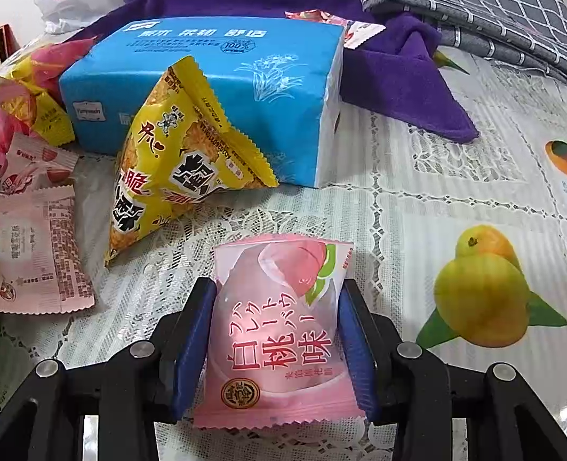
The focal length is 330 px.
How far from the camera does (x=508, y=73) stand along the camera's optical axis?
26.4 centimetres

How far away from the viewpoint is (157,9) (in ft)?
1.07

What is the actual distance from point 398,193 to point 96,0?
0.48 m

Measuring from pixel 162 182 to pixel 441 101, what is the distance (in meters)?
0.17

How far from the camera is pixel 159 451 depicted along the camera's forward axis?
0.09 m

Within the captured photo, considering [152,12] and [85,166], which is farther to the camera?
[152,12]

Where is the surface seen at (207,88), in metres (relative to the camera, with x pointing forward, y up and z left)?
(0.114, 0.053, 0.029)

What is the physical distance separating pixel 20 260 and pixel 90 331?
46 millimetres

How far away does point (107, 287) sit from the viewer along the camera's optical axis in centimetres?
12.8

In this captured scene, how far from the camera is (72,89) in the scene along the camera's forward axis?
5.73 inches

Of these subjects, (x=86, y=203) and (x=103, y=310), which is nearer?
(x=103, y=310)

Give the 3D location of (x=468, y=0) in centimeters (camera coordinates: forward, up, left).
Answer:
(26.4, 25.8, -21.7)

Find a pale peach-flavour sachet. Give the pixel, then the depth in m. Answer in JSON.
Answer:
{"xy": [279, 336], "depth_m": 0.099}

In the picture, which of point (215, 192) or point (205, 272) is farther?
point (215, 192)

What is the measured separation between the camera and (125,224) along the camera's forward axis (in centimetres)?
12.6

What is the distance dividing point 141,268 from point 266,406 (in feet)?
0.27

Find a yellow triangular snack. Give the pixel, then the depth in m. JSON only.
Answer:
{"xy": [186, 160], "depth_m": 0.124}

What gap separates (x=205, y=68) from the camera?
0.13 m

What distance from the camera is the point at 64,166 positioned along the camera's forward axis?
0.16 meters
